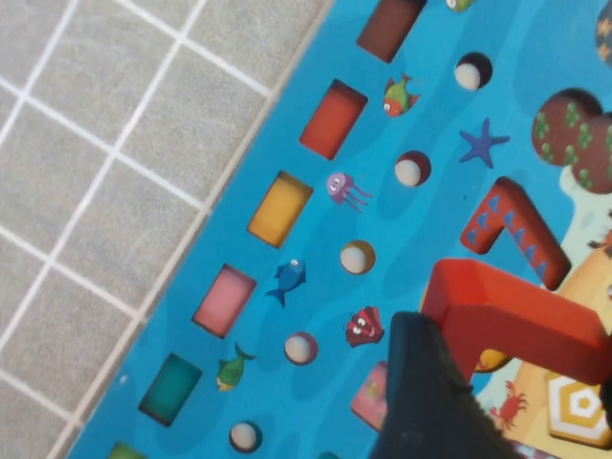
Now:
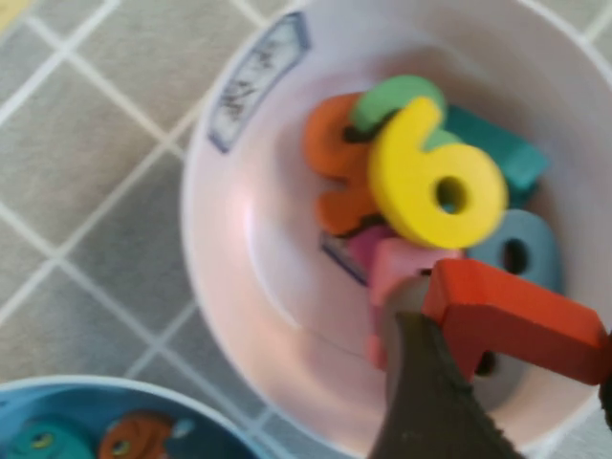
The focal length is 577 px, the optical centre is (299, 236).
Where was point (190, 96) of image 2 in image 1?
out of view
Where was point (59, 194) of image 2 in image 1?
out of view
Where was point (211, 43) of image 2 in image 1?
out of view
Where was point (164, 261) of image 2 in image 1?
out of view
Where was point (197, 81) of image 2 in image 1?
out of view
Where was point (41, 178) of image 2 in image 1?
out of view
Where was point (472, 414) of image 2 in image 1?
on the gripper
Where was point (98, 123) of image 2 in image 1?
out of view
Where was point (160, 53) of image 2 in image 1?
out of view
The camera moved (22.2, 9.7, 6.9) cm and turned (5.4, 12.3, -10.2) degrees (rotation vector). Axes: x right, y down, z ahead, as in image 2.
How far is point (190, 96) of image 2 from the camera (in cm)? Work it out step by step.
In image 1: out of view, so can't triangulate
Depth: about 17.4 cm
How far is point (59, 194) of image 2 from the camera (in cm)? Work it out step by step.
In image 1: out of view, so can't triangulate
Depth: about 16.8 cm
